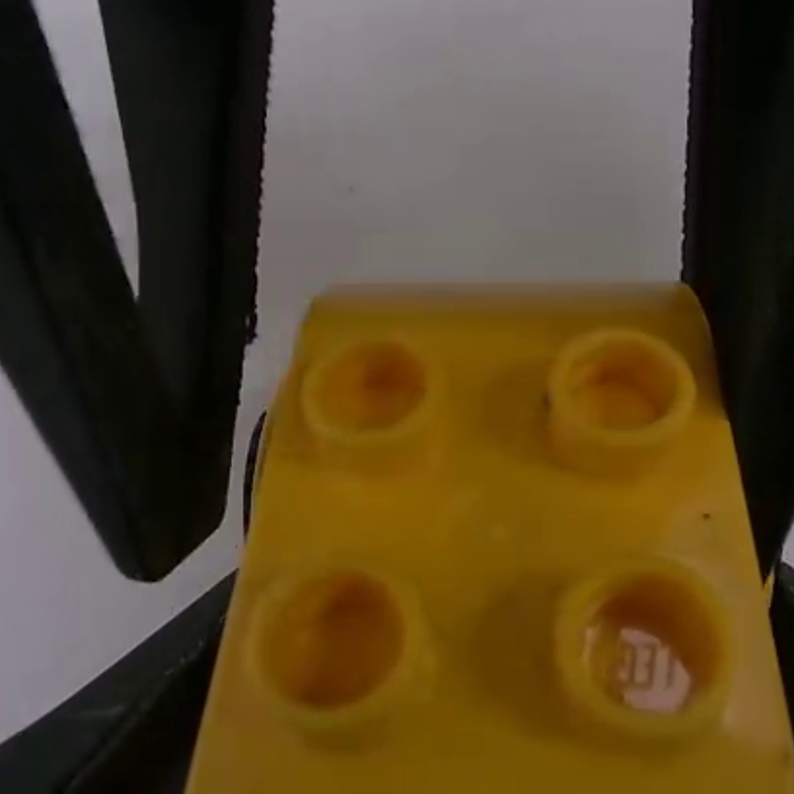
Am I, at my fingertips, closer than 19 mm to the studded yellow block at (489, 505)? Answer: No.
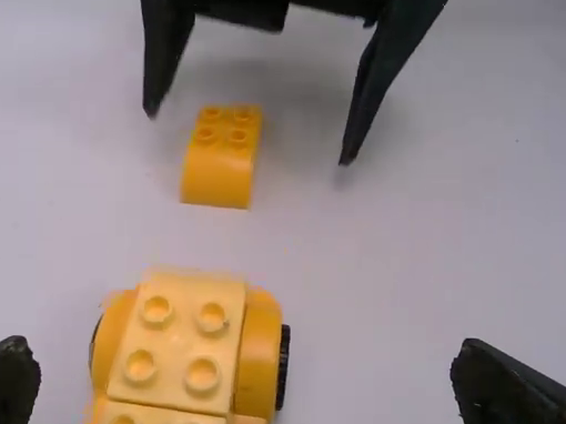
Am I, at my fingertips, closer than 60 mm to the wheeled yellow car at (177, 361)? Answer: Yes.
